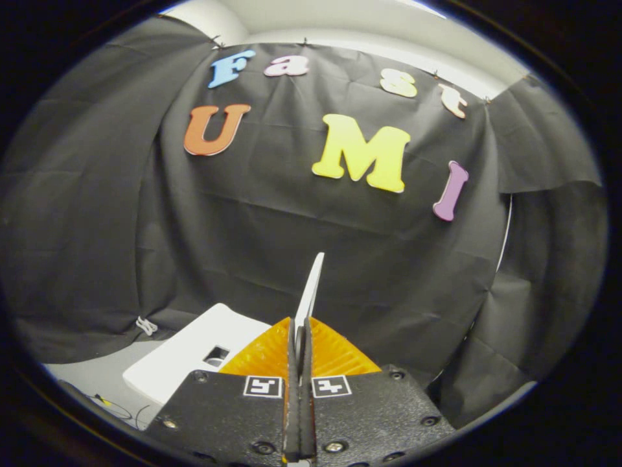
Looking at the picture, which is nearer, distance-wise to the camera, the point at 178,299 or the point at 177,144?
the point at 177,144

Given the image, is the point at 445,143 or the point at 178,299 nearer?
the point at 445,143

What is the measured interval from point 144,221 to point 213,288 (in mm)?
567

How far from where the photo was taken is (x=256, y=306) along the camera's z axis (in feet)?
3.174

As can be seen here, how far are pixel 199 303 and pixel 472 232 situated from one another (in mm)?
1527

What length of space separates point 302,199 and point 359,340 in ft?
2.840

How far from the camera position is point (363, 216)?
2.822 ft

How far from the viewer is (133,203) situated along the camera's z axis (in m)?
0.720

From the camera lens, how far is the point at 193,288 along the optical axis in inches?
39.64

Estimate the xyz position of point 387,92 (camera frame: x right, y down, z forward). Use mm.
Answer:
(387, -791, 735)

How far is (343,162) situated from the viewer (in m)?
0.833

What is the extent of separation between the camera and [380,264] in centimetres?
88.2

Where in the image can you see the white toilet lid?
(310, 292)

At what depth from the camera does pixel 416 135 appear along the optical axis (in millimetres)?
763

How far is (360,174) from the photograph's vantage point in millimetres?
828

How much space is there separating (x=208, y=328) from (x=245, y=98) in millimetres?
1113

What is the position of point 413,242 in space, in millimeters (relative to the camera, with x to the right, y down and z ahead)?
(458, 46, 851)
